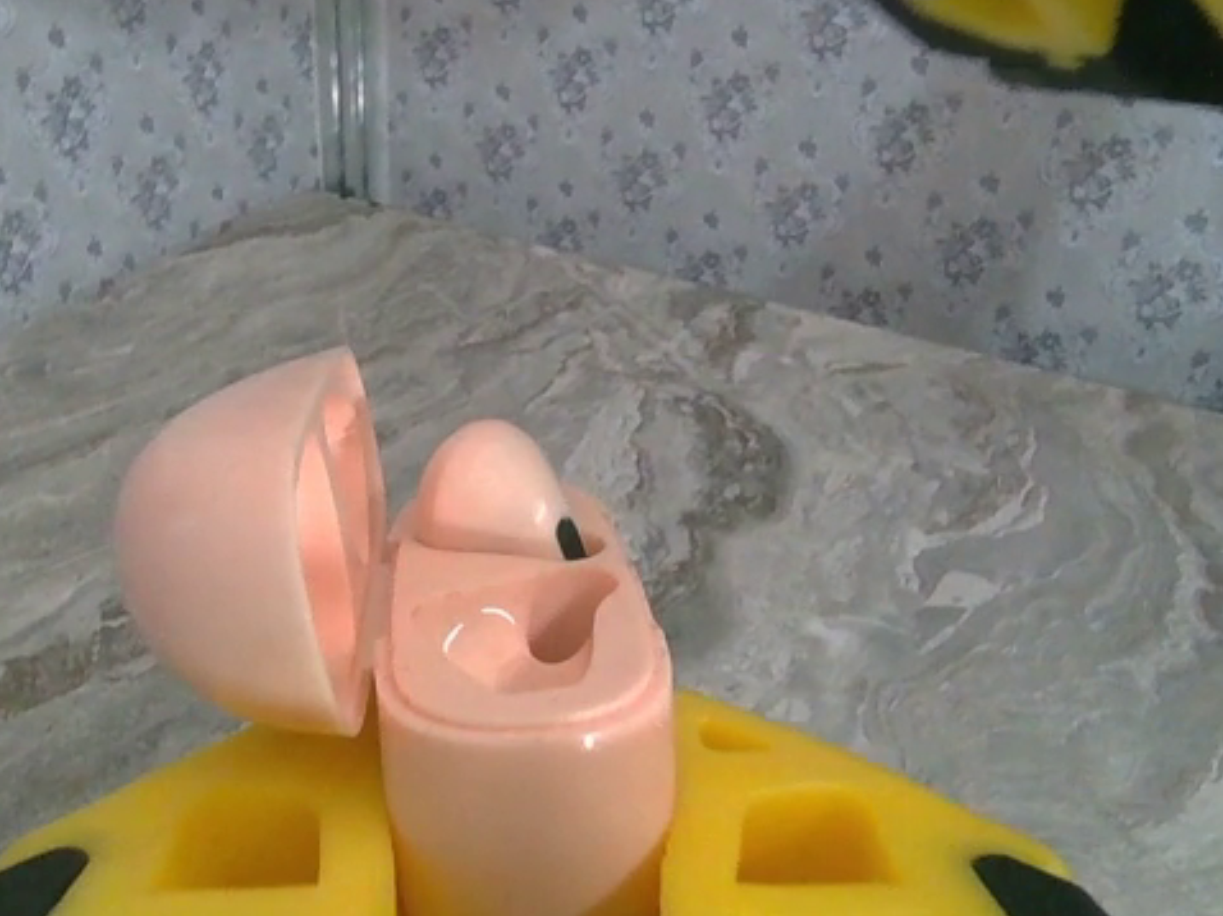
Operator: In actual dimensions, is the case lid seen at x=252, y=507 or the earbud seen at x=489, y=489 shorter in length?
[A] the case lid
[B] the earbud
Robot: [B]
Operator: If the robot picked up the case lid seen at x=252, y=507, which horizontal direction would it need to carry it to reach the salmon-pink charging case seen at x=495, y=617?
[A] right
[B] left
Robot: [A]
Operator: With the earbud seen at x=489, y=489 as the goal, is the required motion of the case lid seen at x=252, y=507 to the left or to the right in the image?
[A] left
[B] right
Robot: [B]
